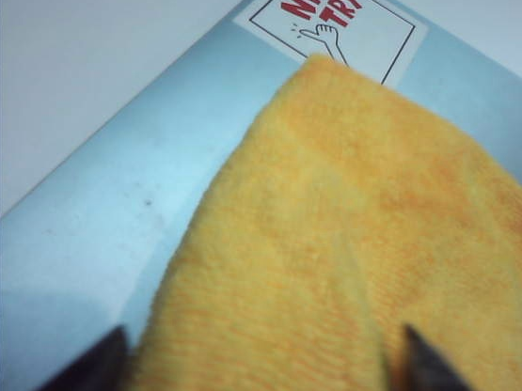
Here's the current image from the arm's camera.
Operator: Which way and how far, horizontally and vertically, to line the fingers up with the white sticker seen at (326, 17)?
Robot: 2.0 cm to the right and 3.7 cm up
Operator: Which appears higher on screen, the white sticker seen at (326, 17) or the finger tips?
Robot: the white sticker seen at (326, 17)
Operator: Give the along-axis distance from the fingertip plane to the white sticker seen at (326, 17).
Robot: ~19.1 cm
